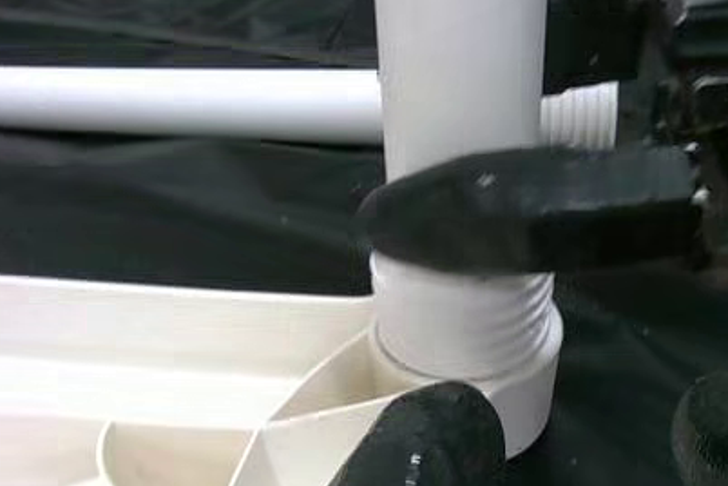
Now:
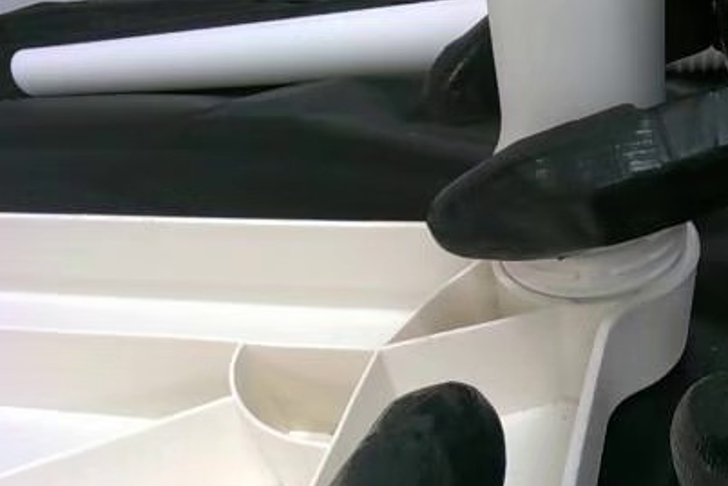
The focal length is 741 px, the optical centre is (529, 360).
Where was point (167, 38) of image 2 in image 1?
[16, 73]
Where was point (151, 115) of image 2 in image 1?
out of view
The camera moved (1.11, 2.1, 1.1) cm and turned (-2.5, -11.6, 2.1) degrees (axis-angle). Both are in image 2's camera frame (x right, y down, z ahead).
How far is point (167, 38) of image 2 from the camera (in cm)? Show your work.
In image 1: (16, 73)
Lens distortion: small
Without the rotation = (16, 73) rotated by (2.5, 11.6, -2.1) degrees = (198, 84)
Parallax in y = 84 - 38 = 46 px
Pixels from centre = 84 - 360 = -276 px
Depth = (focal length * move down - pixels from centre * move ahead) / parallax = (741 * 2.1 - (-276) * 1.1) / 46 = (1556.1 - (-303.6)) / 46 = 1859.7 / 46 = 40.4 cm
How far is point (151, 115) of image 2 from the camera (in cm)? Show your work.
In image 1: out of view, so can't triangulate
Depth: about 38.0 cm
